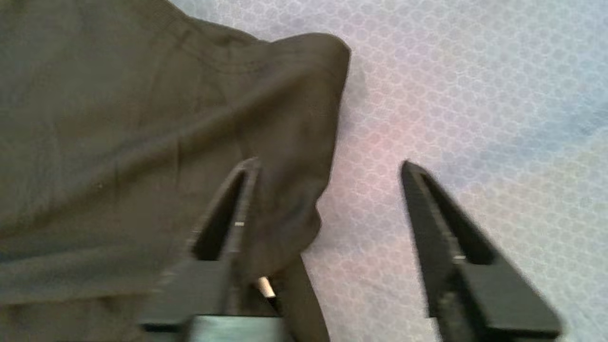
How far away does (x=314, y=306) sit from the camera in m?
0.160

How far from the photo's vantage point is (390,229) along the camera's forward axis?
168mm

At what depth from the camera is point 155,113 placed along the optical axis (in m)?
0.144

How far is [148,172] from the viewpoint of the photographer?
14.5cm

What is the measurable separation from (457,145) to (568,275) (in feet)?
0.306

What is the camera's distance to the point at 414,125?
0.566 feet

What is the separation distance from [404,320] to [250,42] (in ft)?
0.550

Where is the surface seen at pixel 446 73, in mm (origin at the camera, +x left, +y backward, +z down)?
(-80, -174, -57)

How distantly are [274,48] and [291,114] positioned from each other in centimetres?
3.4

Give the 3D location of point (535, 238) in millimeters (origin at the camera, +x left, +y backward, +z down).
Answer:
(-127, -168, 37)

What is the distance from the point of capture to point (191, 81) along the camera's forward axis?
0.145m

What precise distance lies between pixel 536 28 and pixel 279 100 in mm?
161

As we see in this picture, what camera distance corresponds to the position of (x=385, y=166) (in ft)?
0.562

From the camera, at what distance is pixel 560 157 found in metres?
0.170

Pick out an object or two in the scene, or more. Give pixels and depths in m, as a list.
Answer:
- garment (143, 119): 0.144 m
